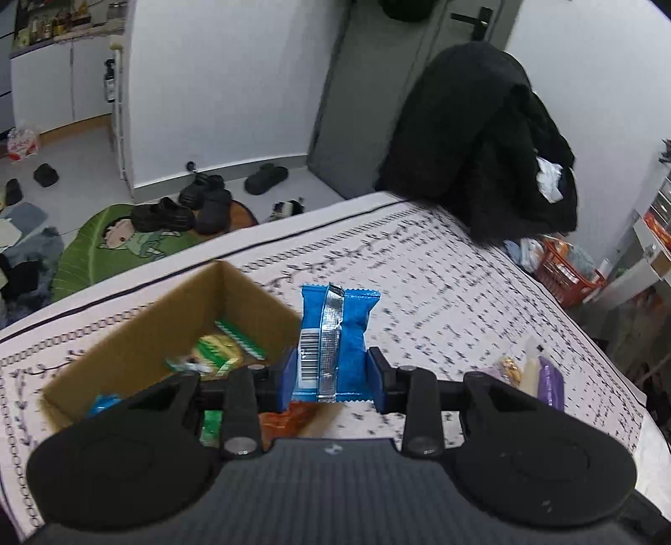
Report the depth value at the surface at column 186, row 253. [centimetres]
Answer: Around 38.7 centimetres
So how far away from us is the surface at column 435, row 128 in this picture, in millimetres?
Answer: Around 508 millimetres
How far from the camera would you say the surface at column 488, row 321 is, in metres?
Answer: Around 0.417 metres
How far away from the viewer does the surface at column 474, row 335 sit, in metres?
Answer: Around 0.394 metres
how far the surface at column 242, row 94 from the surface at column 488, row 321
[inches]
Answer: Around 50.7 inches
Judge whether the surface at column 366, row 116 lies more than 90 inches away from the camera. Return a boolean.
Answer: False
